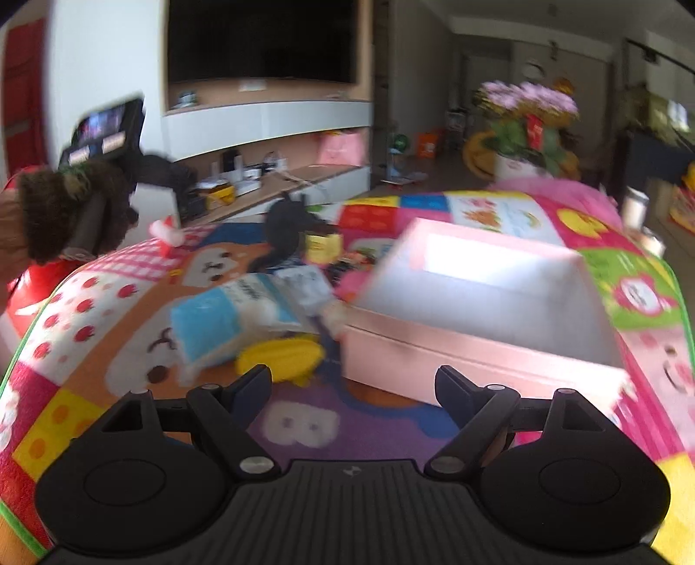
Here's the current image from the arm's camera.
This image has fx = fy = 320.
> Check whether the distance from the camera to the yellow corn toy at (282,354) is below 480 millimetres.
yes
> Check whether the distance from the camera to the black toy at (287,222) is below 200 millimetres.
no
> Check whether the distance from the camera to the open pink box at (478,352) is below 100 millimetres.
no
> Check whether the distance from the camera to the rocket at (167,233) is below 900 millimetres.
yes
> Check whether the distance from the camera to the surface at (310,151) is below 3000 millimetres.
yes
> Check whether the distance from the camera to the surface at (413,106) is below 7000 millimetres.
yes
